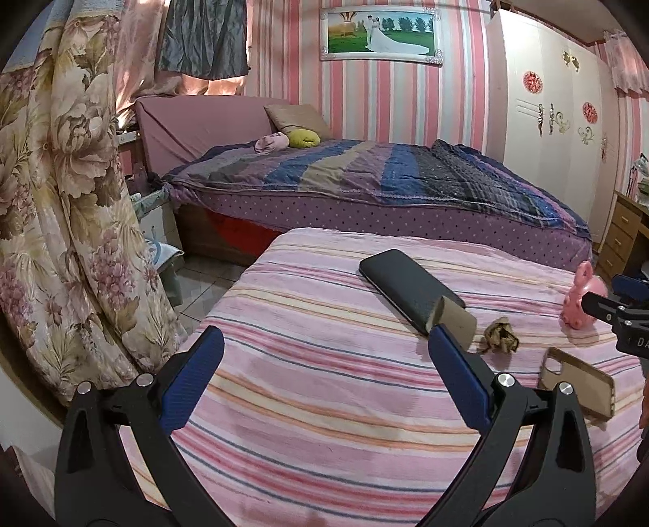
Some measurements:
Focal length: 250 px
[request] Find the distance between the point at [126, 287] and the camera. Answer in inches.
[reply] 12 in.
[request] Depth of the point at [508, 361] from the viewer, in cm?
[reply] 21 cm.
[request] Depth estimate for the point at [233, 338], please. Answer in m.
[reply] 0.26 m.
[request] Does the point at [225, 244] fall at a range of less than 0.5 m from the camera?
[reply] No.
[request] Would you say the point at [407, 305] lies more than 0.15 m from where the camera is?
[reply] Yes.
